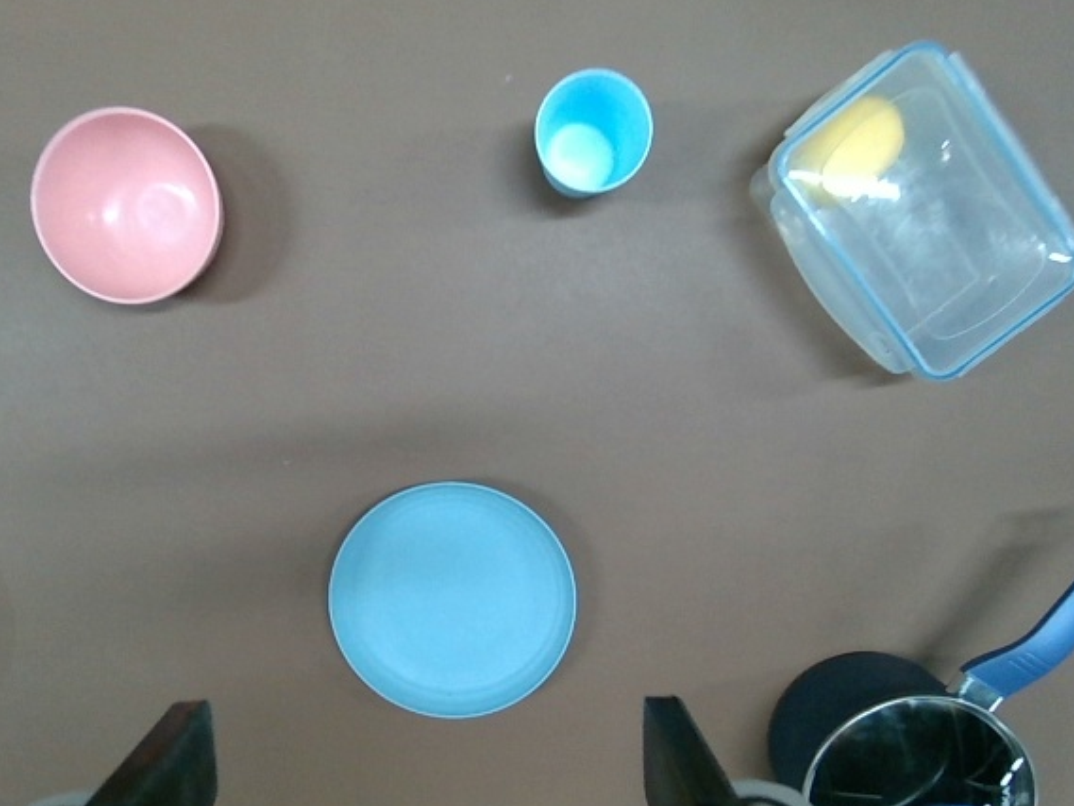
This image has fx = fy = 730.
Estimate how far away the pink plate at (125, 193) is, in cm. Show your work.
Real size ≈ 13.5 cm
Opposite edges: (61, 270), (189, 141)
Size in pixels = sqrt((189 - 61)^2 + (270 - 141)^2) = 182 px
Distance from the camera = focal length * real size / size in pixels = 730 * 13.5 / 182 = 54.1 cm
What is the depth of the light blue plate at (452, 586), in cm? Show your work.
Real size ≈ 20.1 cm
Opposite edges: (329, 601), (574, 601)
Size in pixels = 574 - 329 = 245 px
Distance from the camera = focal length * real size / size in pixels = 730 * 20.1 / 245 = 59.9 cm
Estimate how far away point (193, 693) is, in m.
0.630
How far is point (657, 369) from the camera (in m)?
0.577
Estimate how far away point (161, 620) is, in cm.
62.1
